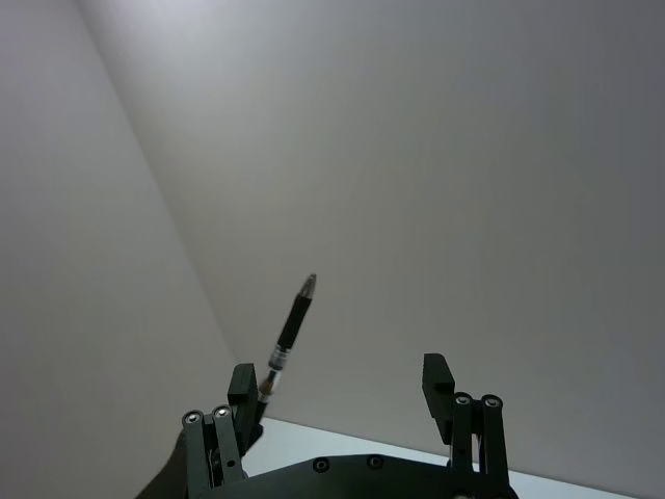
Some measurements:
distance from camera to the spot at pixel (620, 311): 334 millimetres.
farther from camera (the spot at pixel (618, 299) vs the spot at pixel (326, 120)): The spot at pixel (326, 120).
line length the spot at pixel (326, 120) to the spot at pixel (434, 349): 315 millimetres.
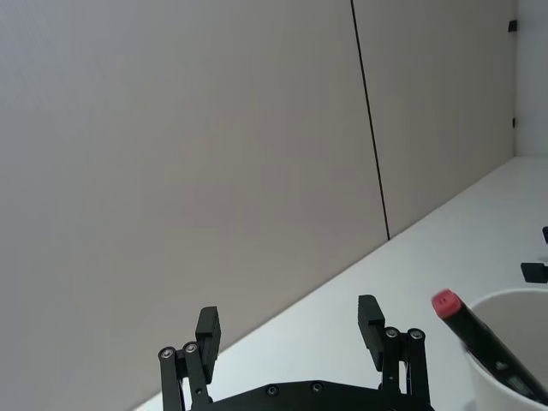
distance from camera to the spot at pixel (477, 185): 635 millimetres.
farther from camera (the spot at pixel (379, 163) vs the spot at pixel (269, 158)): The spot at pixel (379, 163).
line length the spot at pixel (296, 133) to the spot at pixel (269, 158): 49 millimetres.
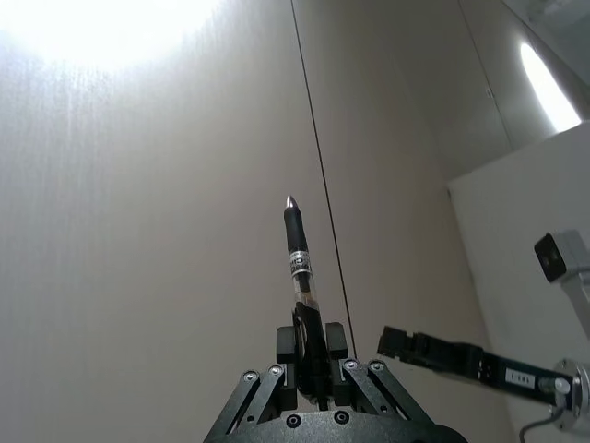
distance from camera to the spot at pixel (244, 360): 467 millimetres.
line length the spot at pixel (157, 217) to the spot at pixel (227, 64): 332 millimetres.
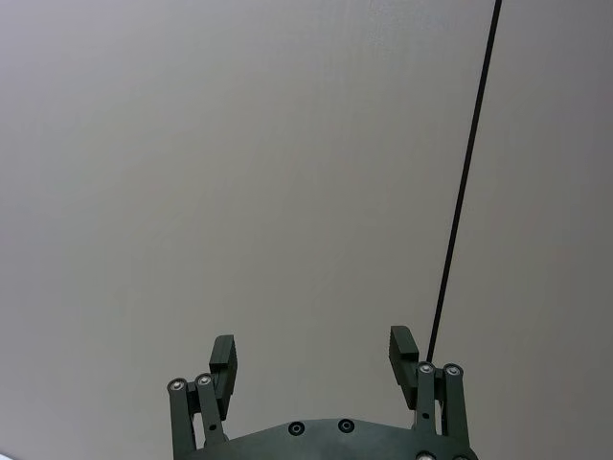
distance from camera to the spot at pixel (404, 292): 294 millimetres.
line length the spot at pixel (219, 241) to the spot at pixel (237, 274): 33 millimetres.
